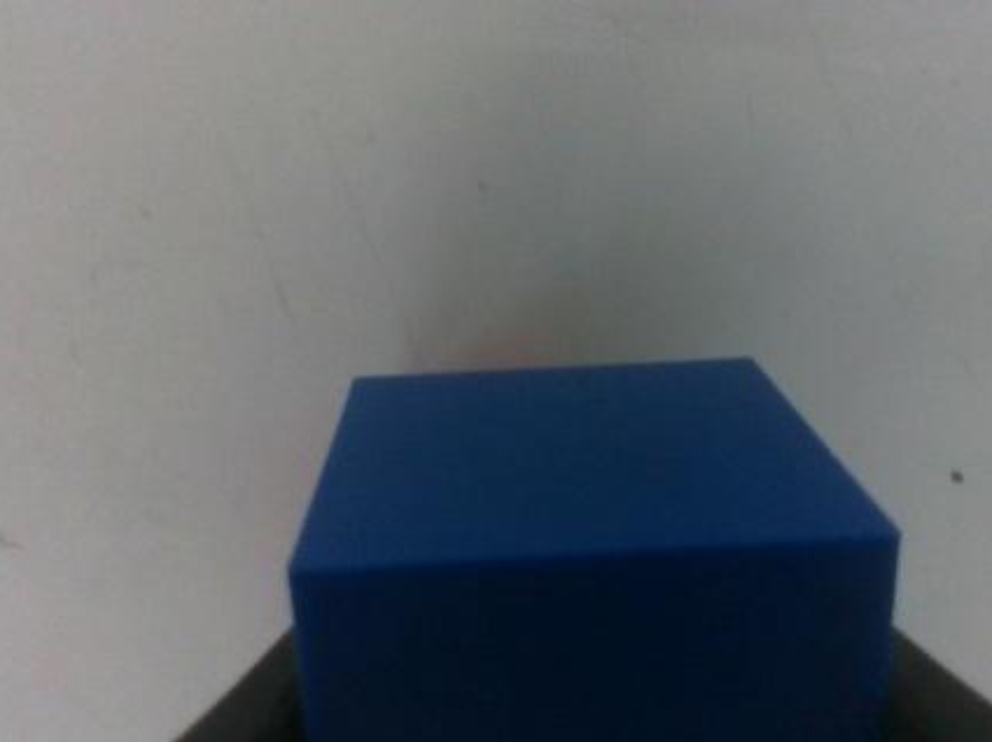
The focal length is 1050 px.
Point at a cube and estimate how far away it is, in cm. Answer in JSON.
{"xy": [591, 568], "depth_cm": 10.6}
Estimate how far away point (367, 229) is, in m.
0.256
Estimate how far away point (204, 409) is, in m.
0.256
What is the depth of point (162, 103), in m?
0.249
